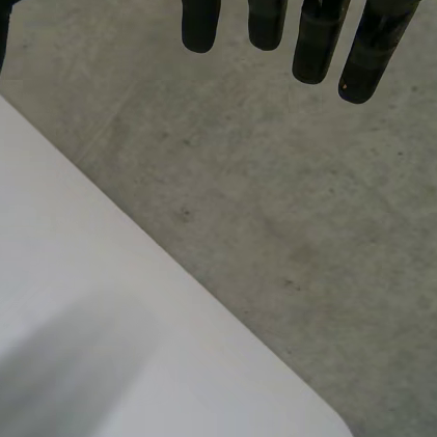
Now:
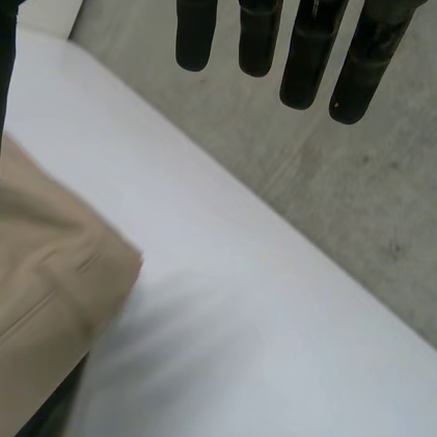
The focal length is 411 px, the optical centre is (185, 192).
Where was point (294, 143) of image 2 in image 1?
[106, 116]
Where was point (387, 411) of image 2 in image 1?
[150, 340]
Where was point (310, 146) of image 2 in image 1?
[121, 120]
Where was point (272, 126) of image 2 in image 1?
[88, 98]
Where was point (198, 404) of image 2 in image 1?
out of view
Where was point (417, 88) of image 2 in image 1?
[206, 78]
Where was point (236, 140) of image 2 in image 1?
[54, 109]
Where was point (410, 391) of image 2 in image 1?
[176, 325]
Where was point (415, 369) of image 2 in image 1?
[187, 308]
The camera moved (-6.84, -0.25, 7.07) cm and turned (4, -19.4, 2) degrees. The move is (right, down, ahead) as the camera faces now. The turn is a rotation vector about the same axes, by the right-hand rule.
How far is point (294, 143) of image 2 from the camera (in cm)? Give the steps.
Match in image 1: (106, 116)
Lens distortion: small
Corrected for the turn = (106, 116) rotated by (-4, 19.4, -2) degrees = (245, 146)
Parallax in x = 245 - 294 = -49 px
Pixels from centre = 245 - 185 = 60 px
Depth = (focal length · move right - pixels from centre · move ahead) / parallax = (411 · (-6.84) - 60 · 7.07) / (-49) = (-2811.24 - 424.2) / (-49) = -3235.44 / (-49) = 66.0 cm
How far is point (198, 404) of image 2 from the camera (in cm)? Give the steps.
Match in image 1: out of view, so can't triangulate
Estimated depth ≈ 30.6 cm
